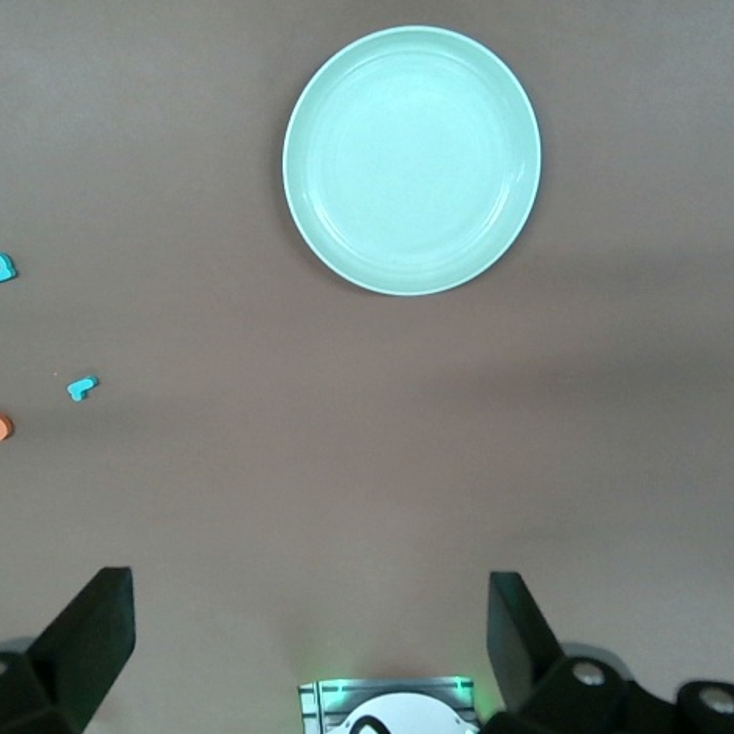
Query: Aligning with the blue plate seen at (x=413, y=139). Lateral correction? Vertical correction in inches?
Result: 2.3 inches to the right, 7.9 inches up
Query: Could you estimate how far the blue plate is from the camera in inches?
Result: around 18.7 inches
